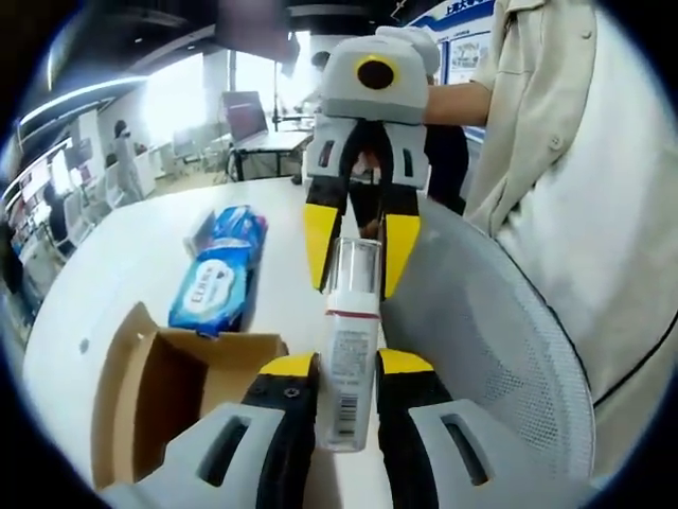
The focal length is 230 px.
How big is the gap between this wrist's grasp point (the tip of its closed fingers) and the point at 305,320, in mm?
195

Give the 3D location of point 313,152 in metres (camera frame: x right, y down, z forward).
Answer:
(-0.023, -0.067, 0.138)

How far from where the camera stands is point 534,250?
0.487 feet

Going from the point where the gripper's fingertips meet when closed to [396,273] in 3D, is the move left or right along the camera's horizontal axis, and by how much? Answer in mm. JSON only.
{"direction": "right", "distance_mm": 29}

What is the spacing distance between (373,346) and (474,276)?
0.177 meters

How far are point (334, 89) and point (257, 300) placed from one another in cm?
30.6

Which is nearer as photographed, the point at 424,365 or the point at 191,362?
the point at 424,365

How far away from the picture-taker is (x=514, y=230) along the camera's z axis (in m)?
0.178

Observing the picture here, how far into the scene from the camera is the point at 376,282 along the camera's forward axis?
0.369 ft

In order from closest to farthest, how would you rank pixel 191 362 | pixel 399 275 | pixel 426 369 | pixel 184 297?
pixel 426 369 → pixel 399 275 → pixel 191 362 → pixel 184 297

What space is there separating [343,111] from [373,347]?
0.151 metres

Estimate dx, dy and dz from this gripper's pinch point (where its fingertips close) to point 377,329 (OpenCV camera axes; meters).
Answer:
(0.018, -0.013, -0.019)

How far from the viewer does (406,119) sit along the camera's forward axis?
13.8 cm

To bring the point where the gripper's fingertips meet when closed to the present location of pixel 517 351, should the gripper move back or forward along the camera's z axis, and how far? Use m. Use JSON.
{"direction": "forward", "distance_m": 0.022}

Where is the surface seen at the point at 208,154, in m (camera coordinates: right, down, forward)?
(-1.568, -1.105, 1.995)

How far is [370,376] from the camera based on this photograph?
0.096 meters

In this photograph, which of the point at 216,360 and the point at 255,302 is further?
the point at 255,302

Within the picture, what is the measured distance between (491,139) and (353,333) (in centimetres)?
28.0

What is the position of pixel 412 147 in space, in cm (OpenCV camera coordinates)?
(4.6, -7.3, 14.0)

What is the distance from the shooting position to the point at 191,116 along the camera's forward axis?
3127 millimetres

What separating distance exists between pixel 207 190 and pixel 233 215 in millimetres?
424

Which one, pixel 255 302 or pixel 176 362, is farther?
pixel 255 302

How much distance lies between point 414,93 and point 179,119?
209.11 inches

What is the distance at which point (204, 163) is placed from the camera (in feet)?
6.837

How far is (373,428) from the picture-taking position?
0.189 metres

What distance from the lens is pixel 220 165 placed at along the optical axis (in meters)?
2.111

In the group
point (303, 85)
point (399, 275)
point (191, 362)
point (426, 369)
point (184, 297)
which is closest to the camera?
point (426, 369)
